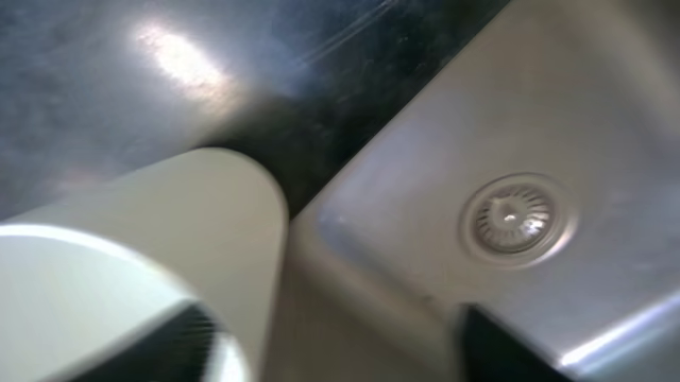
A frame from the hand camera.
Let me know the depth of pixel (418,201).

155 millimetres

Depth difference? pixel (497,292) vs. pixel (320,96).

39 millimetres

What's the length of the vector from pixel (238,111) to pixel (381,158)?

62 millimetres

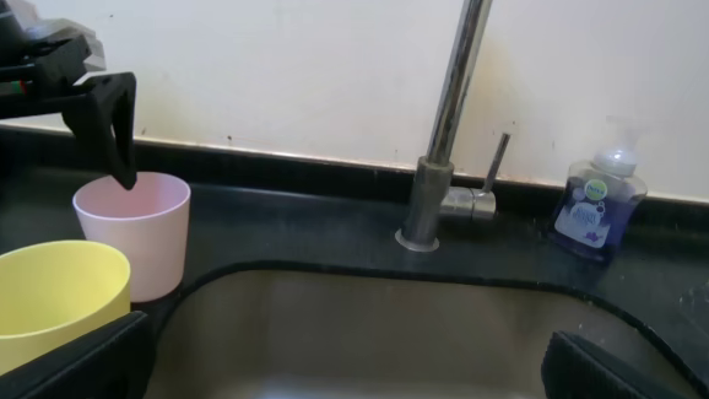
Let me know the depth of pixel (475,91).

462 millimetres

Depth difference? pixel (237,74) vs. pixel (123,378).

358 millimetres

What's the length of the vector from pixel (237,74) to pixel (123,378)?

407 millimetres

